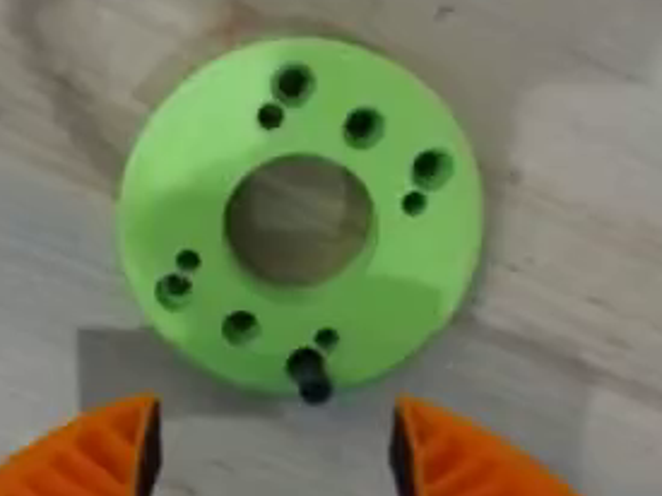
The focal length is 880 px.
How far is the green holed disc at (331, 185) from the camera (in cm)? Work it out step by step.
Actual span ~ 8.7 cm
Edges: (173, 343), (427, 90)
Apparent span = sqrt((427 - 173)**2 + (343 - 90)**2) = 359 px
Distance = focal length * actual span / apparent span = 880 * 8.7 / 359 = 21.3 cm
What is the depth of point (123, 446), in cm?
15.2
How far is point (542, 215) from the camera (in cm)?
23.1
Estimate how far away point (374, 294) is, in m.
0.222
